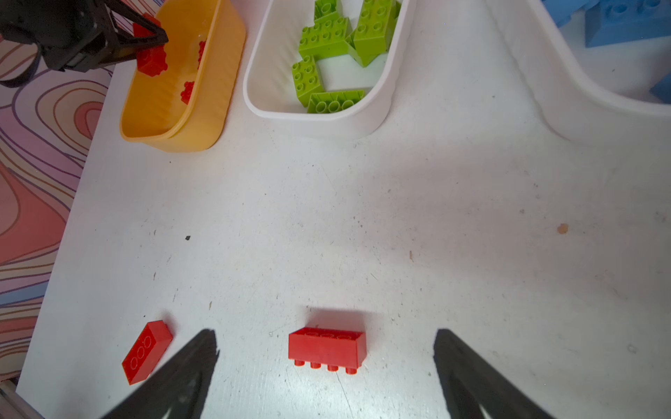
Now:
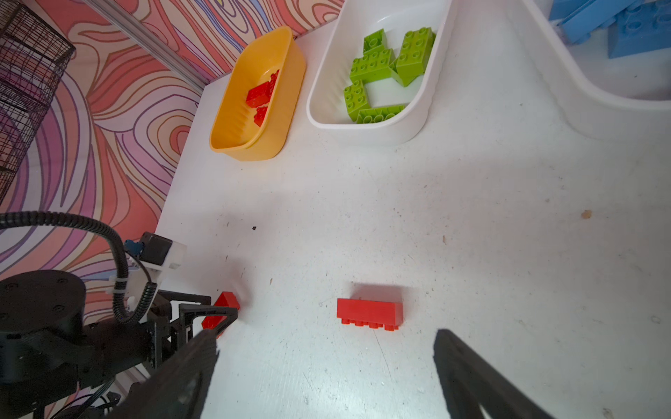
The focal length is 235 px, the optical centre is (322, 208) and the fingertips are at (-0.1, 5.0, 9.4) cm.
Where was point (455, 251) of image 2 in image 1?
[423, 269]
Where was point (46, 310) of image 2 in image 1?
out of view
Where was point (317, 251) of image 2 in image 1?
[265, 268]
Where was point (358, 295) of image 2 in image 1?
[314, 322]
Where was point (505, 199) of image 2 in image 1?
[477, 209]
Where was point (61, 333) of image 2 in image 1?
out of view
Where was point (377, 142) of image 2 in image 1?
[333, 135]
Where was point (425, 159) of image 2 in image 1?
[389, 157]
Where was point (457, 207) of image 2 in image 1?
[425, 217]
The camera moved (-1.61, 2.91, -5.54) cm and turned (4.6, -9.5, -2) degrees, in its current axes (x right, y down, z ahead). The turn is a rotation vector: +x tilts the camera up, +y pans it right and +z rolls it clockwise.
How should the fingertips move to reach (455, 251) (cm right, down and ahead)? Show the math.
Match in image 1: (423, 269)
Lens distortion: small
With the camera's turn undone = (423, 269) rotated by (-4.6, 9.5, 2) degrees = (474, 301)
Disparity in y = 301 - 251 = 50 px
Pixels from centre = 301 - 208 = 93 px
Depth = (focal length · move down - pixels from centre · move ahead) / disparity = (235 · 2.91 - 93 · (-5.54)) / 50 = (683.85 - (-515.22)) / 50 = 1199.07 / 50 = 24.0 cm
Right of the camera ≈ 13.6 cm
Down from the camera ≈ 4.1 cm
Offset = (right, down, depth) - fingertips = (13.6, 4.1, 24.0) - (-0.1, 5.0, 9.4) = (13.7, -0.9, 14.6) cm
Between the fingers? no
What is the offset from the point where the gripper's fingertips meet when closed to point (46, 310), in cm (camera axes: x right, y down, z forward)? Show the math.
Match in image 1: out of view, so can't triangulate
Depth by eye ≈ 19.5 cm
Right of the camera ≈ -22.9 cm
Down from the camera ≈ 8.0 cm
Offset = (right, down, depth) - fingertips = (-22.9, 8.0, 19.5) - (-0.1, 5.0, 9.4) = (-22.8, 3.0, 10.1) cm
Between the fingers? no
